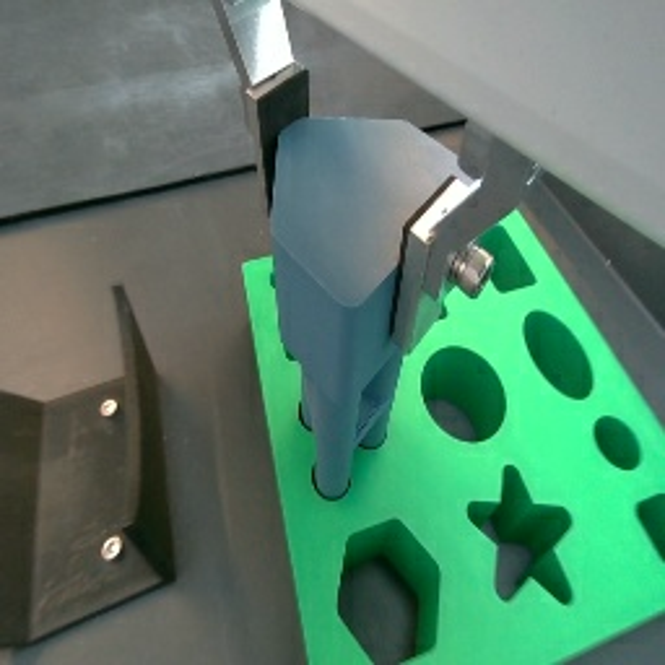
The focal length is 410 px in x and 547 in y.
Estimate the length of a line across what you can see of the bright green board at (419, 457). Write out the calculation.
Real span ≈ 22.9 cm
Edges: (280, 481), (654, 417)
Span in the image = √((654 - 280)² + (481 - 417)²) = 379 px
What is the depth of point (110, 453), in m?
0.27
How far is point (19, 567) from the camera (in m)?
0.23
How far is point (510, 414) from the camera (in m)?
0.24
